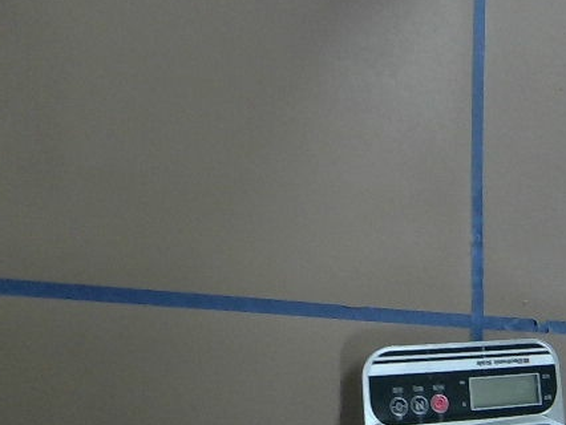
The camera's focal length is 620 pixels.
Question: Give me the range from the camera to the spot at pixel (274, 48). Answer in inches.
Answer: 17.2 inches.

Question: What's the 3D distance the spot at pixel (497, 271) to the spot at pixel (3, 229) in inches?
Answer: 13.4 inches.

Question: I want to know how far the spot at pixel (387, 320) is from the camera. Answer in inches.
Answer: 16.9 inches.

Question: Let me know the depth of the spot at pixel (314, 290). Answer in inches.
Answer: 16.6 inches.

Question: Is the separation between the spot at pixel (3, 229) and the camera under 8 inches?
Answer: Nope.

